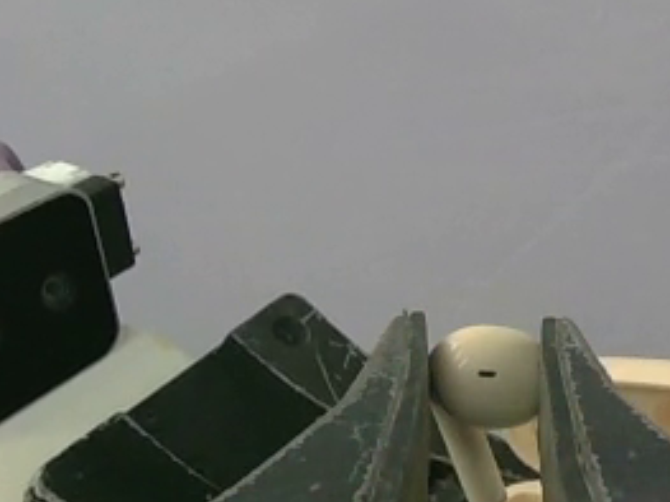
point [350, 187] camera range	669 mm
camera proximity point [436, 358] vs point [342, 133]	point [436, 358]
sensor-to-point [126, 245] distance	240 mm
camera range to point [235, 340]	217 mm
